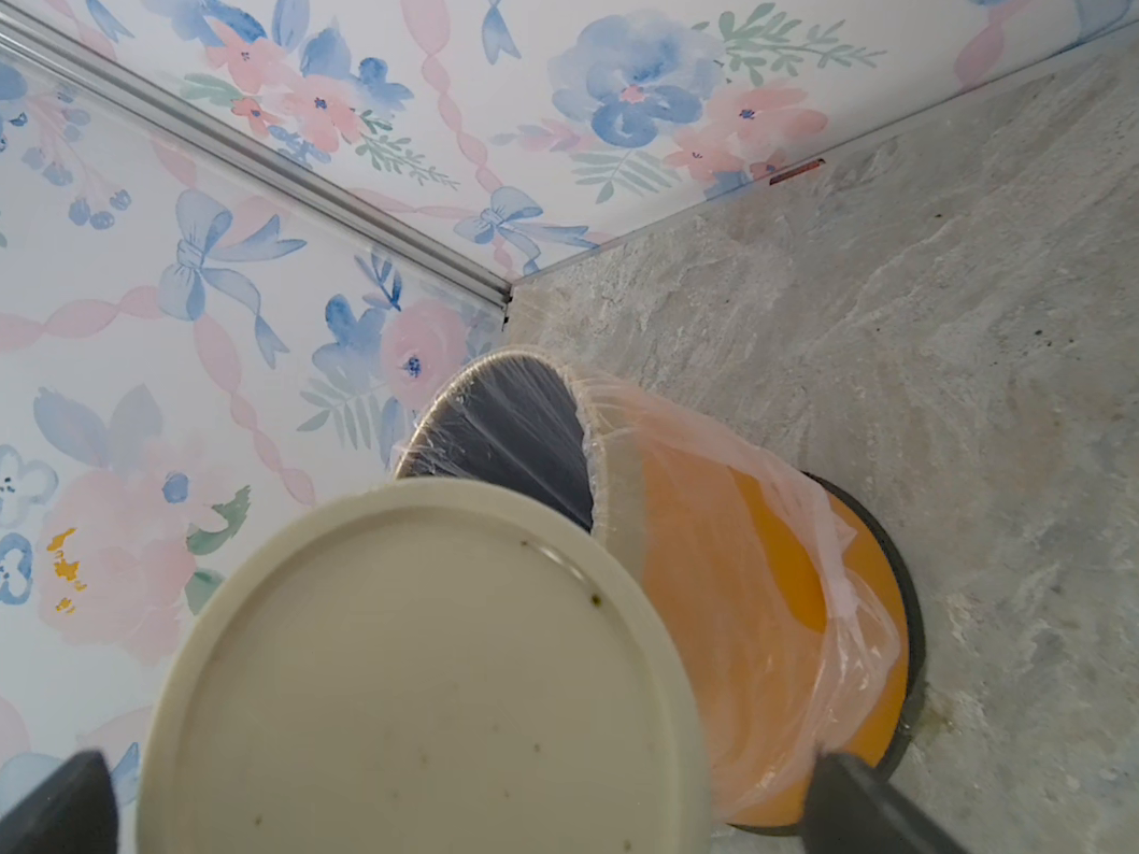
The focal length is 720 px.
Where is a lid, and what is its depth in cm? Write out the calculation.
Location: (425, 808)
Edge pixels: (145, 752), (703, 752)
Apparent size = 703 - 145 = 558 px
Real size ≈ 7.8 cm
Depth = focal length · real size / apparent size = 720 · 7.8 / 558 = 10.1 cm
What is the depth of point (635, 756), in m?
0.101
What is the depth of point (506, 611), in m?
0.110
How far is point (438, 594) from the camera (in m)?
0.111
